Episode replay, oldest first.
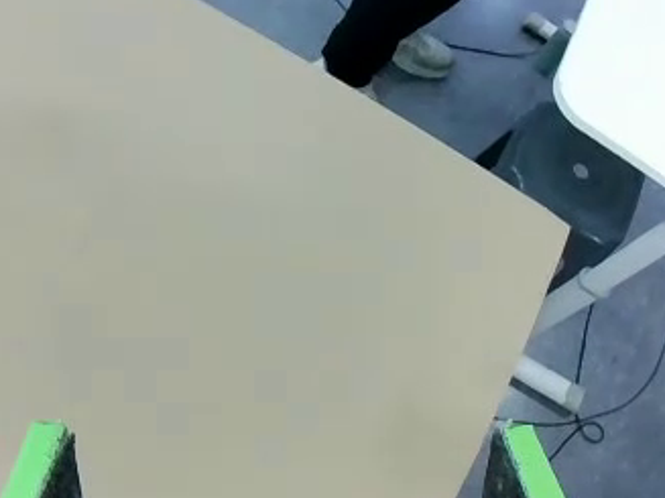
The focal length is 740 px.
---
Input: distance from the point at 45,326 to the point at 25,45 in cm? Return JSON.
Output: {"value_cm": 28.5}
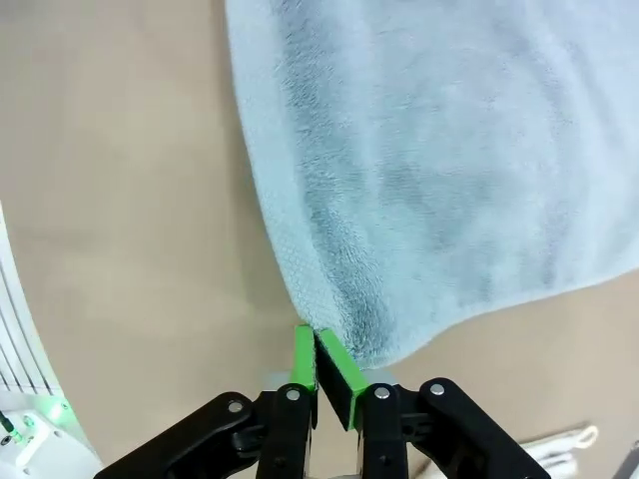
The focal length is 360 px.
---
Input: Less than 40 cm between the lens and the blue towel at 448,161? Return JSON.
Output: {"value": true}
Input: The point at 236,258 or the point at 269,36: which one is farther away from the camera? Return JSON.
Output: {"value": "point at 236,258"}
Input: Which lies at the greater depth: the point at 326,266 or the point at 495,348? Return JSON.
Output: {"value": "point at 495,348"}
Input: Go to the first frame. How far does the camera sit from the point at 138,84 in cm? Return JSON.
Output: {"value_cm": 66.9}
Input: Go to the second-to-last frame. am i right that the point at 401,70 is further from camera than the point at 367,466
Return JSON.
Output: {"value": true}
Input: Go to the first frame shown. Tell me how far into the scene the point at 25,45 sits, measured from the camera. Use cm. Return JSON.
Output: {"value_cm": 65.6}
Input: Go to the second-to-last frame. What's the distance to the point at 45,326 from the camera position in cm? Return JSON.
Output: {"value_cm": 56.6}
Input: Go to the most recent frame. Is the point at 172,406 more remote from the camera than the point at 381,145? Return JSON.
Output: {"value": true}
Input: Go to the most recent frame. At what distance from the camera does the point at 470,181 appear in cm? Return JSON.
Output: {"value_cm": 17.0}
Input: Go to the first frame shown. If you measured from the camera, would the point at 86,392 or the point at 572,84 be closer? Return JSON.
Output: {"value": "point at 86,392"}
